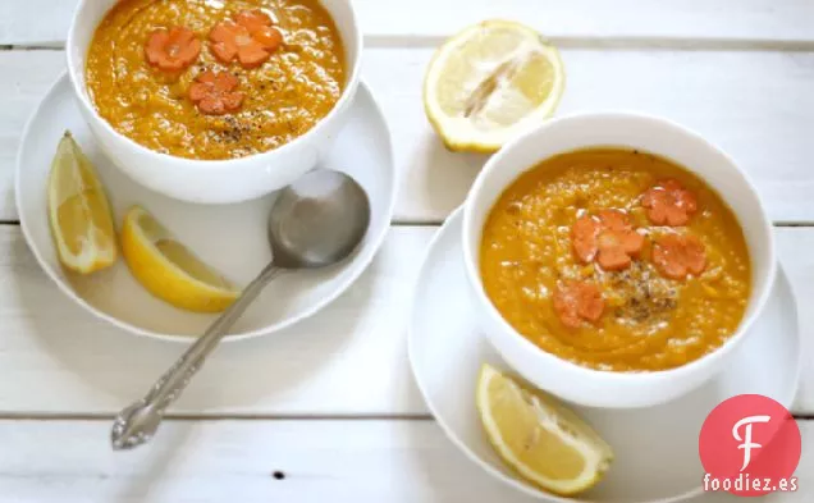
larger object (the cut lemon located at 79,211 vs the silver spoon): The silver spoon
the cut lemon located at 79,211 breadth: 3 centimetres
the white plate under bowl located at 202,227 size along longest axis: 18 centimetres
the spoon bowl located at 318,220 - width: 4 centimetres
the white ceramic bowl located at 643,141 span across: 14 centimetres
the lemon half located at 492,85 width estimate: 6 centimetres
